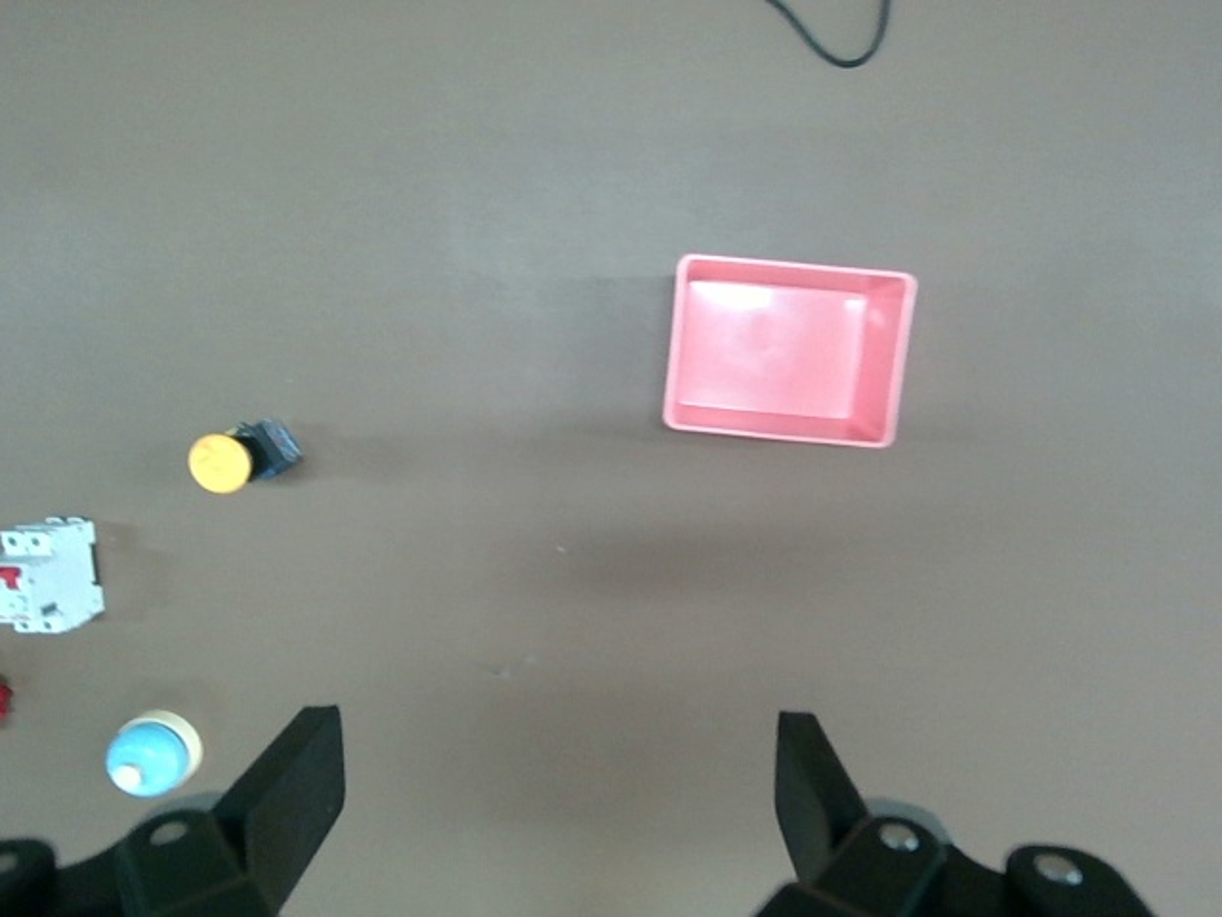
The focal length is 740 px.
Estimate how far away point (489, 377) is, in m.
0.539
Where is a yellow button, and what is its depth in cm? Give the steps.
Pixel: (218, 459)
Opposite edges: (189, 464), (251, 464)
Size in the image = 251 − 189 = 62 px
Physical size ≈ 3.9 cm
Distance = focal length × physical size / size in the image = 740 × 3.9 / 62 = 46.5 cm
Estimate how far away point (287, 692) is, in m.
0.590
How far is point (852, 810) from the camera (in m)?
0.115
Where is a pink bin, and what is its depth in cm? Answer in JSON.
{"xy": [787, 352], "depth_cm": 52.7}
